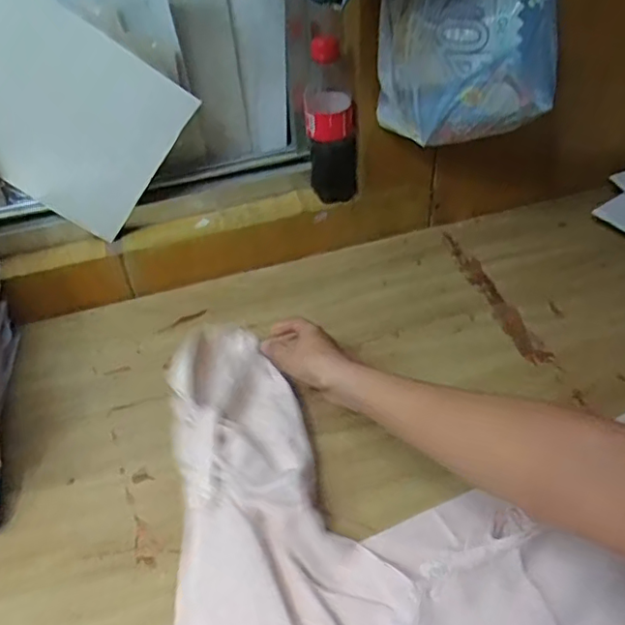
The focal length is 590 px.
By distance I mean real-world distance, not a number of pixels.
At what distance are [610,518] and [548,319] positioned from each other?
0.373 m

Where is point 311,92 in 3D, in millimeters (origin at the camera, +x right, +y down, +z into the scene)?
(-2, -257, 690)

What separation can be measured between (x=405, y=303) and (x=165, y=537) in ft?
1.247

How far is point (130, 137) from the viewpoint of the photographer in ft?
2.148

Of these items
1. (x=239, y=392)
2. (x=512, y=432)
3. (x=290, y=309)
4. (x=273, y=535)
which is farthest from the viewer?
(x=290, y=309)

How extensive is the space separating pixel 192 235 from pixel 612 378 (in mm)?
489

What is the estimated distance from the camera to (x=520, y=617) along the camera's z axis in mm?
413

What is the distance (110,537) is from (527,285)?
53.1 centimetres

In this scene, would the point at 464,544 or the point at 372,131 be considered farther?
the point at 372,131

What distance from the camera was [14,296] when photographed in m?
0.679

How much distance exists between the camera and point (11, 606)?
0.466 m

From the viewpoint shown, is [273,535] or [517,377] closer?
[273,535]

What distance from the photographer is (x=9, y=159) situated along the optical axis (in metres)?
0.667

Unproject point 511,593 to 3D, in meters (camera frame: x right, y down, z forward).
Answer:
(0.142, 0.201, 0.424)

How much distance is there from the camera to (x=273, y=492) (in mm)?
474

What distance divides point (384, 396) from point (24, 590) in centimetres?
32.7

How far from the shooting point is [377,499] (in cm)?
51.6

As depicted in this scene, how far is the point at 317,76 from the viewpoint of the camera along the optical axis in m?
0.666

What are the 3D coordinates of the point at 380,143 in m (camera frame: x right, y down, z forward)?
(0.083, -0.205, 0.719)

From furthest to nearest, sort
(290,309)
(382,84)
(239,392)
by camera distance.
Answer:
(290,309)
(382,84)
(239,392)

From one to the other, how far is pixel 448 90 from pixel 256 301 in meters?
0.314

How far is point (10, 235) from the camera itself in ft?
2.303

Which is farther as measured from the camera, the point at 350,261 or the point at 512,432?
the point at 350,261
